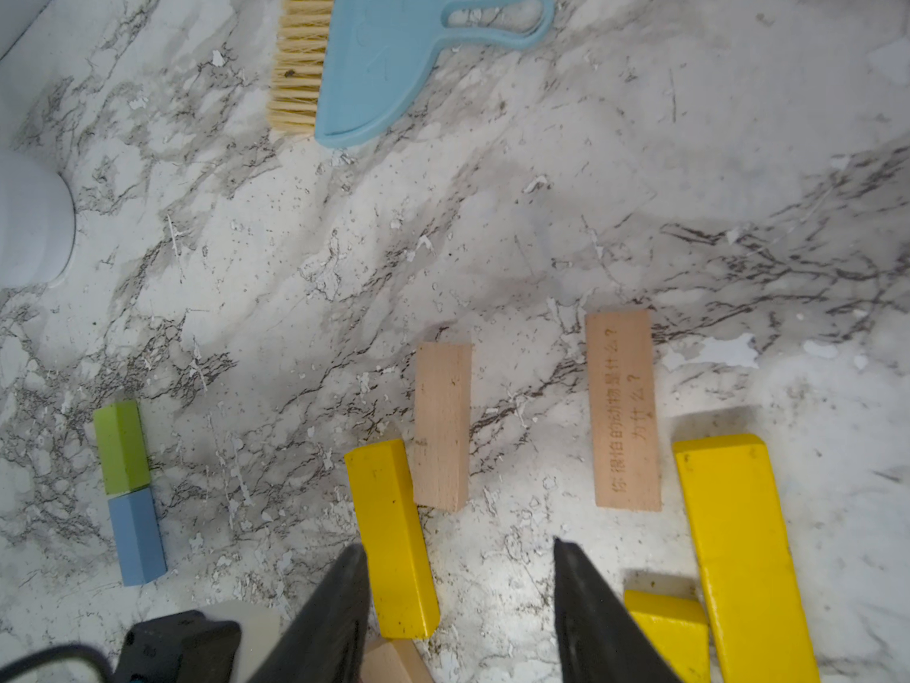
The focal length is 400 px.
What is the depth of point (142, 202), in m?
0.292
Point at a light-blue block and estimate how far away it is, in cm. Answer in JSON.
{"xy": [129, 507], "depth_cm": 28.1}
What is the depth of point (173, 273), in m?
0.280
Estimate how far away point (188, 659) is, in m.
0.136
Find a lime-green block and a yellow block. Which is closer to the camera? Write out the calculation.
Lime-green block: at (122, 448), depth ≈ 28.3 cm
Yellow block: at (761, 633), depth ≈ 14.5 cm
Comparison: 14.5 < 28.3
Closer to the camera: yellow block
